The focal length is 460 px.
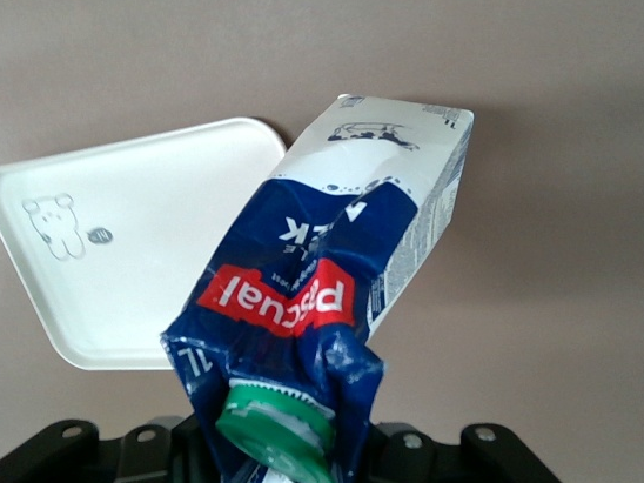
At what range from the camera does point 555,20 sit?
26.9 cm

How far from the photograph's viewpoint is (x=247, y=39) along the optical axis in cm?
31.7

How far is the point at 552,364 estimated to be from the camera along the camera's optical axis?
1.176ft

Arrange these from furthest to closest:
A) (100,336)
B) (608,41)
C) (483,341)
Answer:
(100,336) → (483,341) → (608,41)

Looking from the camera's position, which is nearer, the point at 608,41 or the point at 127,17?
the point at 608,41

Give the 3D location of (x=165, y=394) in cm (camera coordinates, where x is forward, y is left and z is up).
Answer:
(48.2, 16.7, -16.2)

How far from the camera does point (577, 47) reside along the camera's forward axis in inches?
10.71

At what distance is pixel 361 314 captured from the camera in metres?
0.103

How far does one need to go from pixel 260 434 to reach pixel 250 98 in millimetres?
282

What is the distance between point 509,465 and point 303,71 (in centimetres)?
28.3

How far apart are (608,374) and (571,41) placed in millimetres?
246

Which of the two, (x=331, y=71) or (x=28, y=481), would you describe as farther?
(x=331, y=71)

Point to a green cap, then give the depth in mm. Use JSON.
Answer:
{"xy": [279, 417], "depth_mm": 96}

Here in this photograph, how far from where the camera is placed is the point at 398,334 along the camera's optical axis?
38.2 cm

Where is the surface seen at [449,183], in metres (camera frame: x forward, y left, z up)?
(0.201, -0.056, 0.025)

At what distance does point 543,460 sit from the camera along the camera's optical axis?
0.396 meters

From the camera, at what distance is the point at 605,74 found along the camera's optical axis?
274 millimetres

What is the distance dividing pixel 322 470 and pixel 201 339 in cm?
3.8
